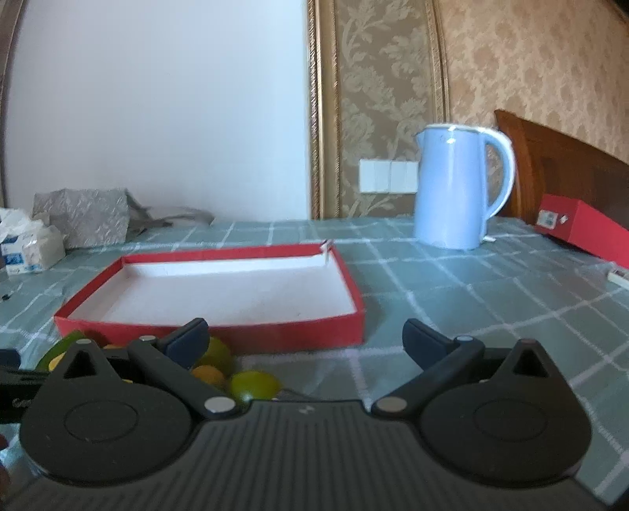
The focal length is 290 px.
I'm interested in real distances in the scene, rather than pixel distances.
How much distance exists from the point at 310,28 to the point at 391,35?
0.771 ft

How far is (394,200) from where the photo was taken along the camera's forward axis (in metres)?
0.795

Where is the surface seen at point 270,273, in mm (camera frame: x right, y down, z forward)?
(-48, 33, 401)

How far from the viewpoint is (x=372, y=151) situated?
0.749 metres

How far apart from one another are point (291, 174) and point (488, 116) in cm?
71.1

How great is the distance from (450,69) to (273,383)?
993 millimetres

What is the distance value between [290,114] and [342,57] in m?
0.226

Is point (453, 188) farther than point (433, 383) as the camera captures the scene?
Yes

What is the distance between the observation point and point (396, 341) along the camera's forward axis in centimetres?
25.9

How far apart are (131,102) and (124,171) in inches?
8.86

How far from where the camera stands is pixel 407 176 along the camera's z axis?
2.548 ft

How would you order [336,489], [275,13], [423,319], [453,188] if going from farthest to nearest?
1. [275,13]
2. [453,188]
3. [423,319]
4. [336,489]

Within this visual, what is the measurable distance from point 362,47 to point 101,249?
32.47 inches

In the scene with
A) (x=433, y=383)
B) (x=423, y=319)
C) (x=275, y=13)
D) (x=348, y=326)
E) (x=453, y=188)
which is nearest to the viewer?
(x=433, y=383)

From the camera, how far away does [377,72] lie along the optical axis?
2.239 ft

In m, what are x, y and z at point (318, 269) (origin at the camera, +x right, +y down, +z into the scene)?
(0.018, 0.027, 0.411)

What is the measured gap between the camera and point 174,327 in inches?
8.46

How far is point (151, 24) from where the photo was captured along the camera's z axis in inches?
25.03

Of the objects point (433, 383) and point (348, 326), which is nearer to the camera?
point (433, 383)

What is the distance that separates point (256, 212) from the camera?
0.864m

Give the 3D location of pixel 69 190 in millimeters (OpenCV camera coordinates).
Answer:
(-538, -135, 498)

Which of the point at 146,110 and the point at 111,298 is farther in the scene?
the point at 146,110

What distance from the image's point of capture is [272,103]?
2.534 ft
